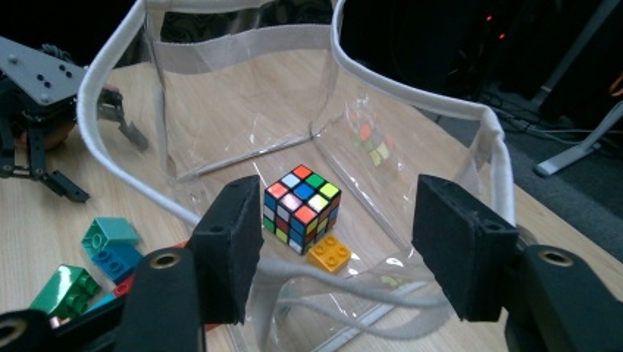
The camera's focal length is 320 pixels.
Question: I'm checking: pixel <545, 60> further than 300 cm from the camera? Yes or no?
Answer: no

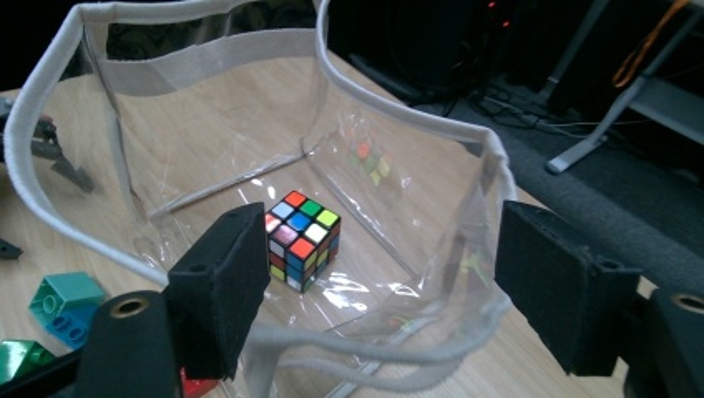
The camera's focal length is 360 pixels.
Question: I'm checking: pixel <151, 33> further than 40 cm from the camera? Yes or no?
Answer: no

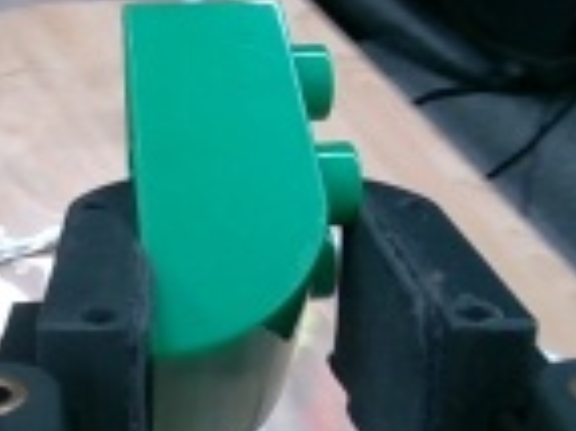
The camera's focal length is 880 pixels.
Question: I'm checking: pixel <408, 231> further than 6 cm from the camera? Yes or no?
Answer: yes

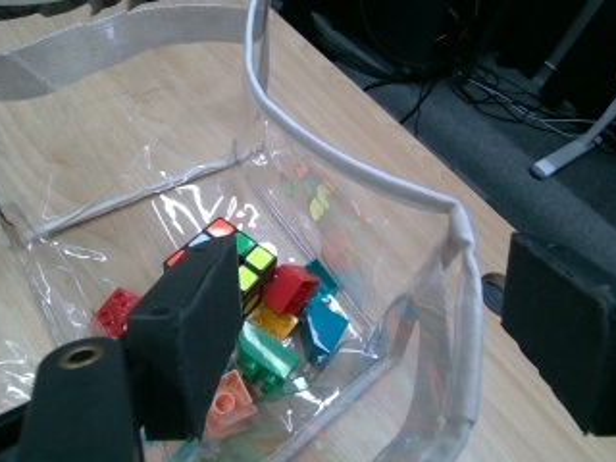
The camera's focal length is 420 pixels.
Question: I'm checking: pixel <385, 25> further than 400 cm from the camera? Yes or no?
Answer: no

